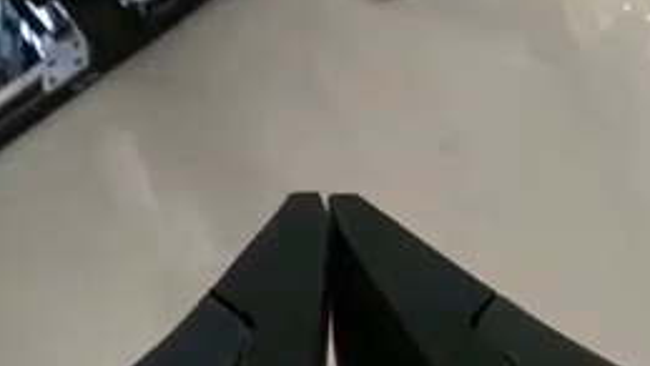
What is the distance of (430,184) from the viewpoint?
40.4 cm

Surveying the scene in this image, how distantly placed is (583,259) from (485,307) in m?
0.279

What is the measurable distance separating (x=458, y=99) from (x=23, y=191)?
0.263 metres

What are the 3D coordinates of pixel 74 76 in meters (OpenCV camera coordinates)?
(-0.196, -0.083, 0.611)

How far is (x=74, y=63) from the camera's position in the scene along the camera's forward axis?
61.6cm

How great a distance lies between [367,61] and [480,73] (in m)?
0.080

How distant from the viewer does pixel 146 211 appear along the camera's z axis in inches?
17.09

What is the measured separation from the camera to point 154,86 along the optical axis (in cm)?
57.6

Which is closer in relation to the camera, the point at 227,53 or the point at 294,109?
the point at 294,109

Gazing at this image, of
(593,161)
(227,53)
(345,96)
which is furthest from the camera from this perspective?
(227,53)

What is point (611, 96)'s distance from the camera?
439 mm

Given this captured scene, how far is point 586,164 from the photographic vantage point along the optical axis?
15.52 inches

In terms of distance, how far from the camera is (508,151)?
41.5 cm

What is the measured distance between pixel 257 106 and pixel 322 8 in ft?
0.497

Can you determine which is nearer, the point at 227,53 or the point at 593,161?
the point at 593,161

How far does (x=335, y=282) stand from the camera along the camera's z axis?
88 millimetres

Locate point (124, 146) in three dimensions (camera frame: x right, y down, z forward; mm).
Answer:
(-127, -23, 503)

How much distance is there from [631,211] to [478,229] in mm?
63

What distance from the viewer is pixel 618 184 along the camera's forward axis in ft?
1.237

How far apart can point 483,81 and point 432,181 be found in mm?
102

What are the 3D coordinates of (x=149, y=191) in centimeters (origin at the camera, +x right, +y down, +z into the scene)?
(-9.9, 0.4, 45.1)

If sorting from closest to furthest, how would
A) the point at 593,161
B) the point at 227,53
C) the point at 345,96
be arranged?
the point at 593,161
the point at 345,96
the point at 227,53

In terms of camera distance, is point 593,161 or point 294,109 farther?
point 294,109
